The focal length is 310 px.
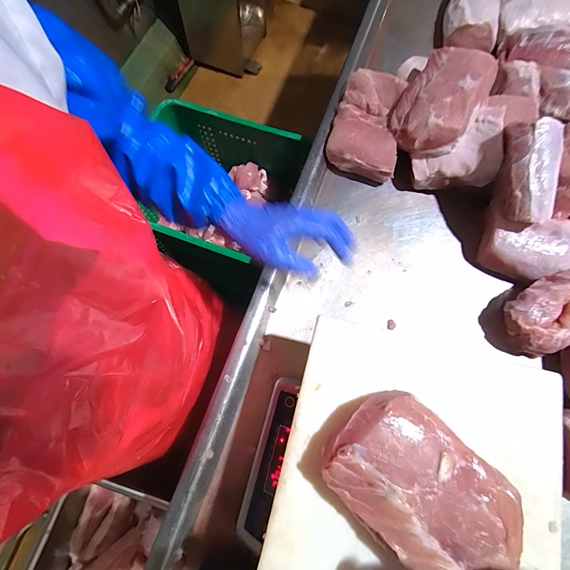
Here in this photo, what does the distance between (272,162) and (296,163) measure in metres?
0.076

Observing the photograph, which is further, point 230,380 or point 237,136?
point 237,136

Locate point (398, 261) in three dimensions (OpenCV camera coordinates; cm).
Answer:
(21.1, -4.4, 57.0)

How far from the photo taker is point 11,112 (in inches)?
5.47

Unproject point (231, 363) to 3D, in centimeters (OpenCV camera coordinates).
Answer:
(-8.6, 12.6, 49.7)

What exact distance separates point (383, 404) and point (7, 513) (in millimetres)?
297

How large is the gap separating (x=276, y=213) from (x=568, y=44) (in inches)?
28.89

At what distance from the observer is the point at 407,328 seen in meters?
0.523

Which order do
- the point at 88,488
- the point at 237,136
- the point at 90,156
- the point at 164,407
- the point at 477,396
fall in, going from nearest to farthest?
the point at 90,156 → the point at 164,407 → the point at 477,396 → the point at 88,488 → the point at 237,136

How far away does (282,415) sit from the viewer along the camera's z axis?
44.9 centimetres

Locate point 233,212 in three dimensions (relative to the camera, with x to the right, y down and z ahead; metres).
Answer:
(-0.060, -0.085, 0.362)

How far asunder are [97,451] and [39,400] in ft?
0.288

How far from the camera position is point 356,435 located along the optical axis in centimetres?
31.3

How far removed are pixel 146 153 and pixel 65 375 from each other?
0.271m

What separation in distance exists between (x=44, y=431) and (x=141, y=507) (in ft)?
2.162

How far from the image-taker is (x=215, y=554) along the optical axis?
435mm

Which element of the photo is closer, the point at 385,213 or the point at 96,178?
the point at 96,178

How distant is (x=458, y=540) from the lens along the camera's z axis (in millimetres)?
282

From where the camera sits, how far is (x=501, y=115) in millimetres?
508

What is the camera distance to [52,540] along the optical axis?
0.636 metres

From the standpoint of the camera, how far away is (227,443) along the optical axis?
0.484 metres

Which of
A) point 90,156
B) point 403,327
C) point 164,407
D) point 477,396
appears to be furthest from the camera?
point 403,327

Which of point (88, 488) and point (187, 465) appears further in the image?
point (88, 488)
